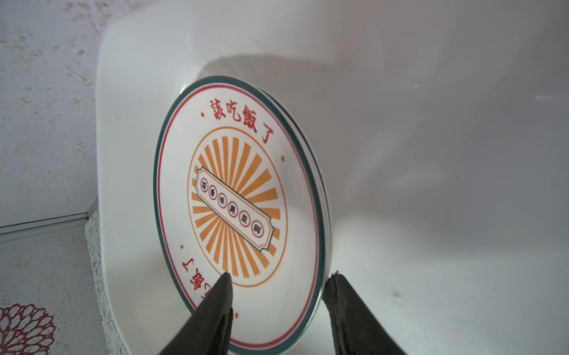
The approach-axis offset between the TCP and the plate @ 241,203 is 56 mm.
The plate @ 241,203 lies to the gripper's left.
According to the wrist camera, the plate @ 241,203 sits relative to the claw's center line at 6 mm up.
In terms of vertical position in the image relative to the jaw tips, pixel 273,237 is further up.
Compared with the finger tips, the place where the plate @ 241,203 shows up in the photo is higher.
